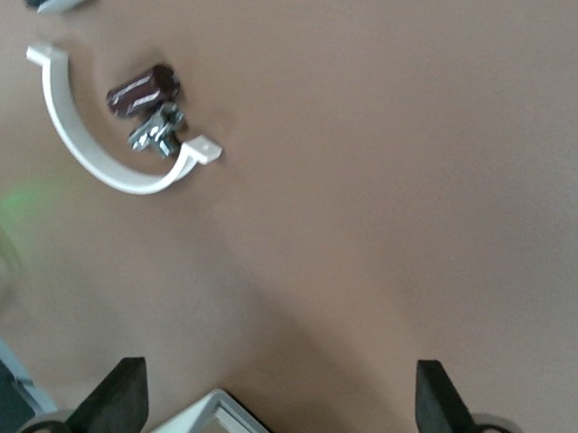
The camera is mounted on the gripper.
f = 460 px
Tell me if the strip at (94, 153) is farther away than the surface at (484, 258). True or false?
True.
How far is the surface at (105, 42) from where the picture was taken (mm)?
398 mm.
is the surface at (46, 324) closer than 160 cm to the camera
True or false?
True.
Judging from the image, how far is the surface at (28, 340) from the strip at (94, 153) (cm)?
43.5 cm.
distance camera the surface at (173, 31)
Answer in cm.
36.5 cm.
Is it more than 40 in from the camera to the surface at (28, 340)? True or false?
False.
